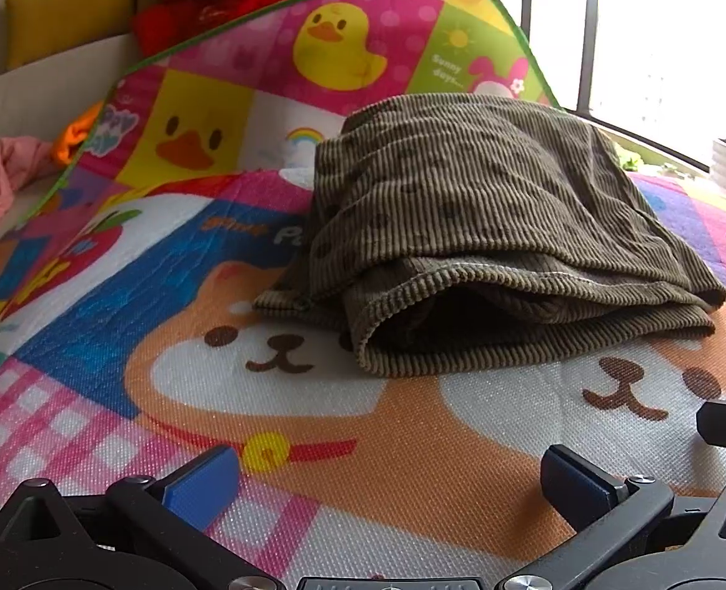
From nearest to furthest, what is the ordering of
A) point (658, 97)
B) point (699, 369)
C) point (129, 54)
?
point (699, 369)
point (129, 54)
point (658, 97)

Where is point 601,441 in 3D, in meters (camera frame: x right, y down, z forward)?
(0.088, 0.053, 0.151)

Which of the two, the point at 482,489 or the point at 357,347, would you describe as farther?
the point at 357,347

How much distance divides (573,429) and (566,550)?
0.10 metres

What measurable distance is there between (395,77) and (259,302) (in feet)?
1.43

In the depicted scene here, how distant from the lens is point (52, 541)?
0.197ft

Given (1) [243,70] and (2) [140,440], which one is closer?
(2) [140,440]

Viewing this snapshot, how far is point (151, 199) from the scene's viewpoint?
0.36 meters

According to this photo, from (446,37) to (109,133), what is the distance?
527 mm

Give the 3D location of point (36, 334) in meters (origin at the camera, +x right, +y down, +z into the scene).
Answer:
(-0.182, 0.017, 0.213)

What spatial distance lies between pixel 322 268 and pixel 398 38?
442 millimetres

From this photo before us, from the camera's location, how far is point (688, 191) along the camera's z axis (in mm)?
382

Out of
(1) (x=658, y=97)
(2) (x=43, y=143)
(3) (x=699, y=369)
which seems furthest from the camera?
(1) (x=658, y=97)

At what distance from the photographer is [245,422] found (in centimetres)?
16.6

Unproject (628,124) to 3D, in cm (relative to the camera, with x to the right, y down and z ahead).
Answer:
(149.9, -102.2, 225.6)

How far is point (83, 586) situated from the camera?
51 millimetres

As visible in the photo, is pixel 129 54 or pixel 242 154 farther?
pixel 129 54

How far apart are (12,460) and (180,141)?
58.2 centimetres

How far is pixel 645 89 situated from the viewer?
205.0cm

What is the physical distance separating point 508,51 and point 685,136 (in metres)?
2.06

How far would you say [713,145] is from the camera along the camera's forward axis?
134.2 cm

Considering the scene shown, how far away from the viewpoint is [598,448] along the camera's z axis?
0.15 metres

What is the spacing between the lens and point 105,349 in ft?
0.66
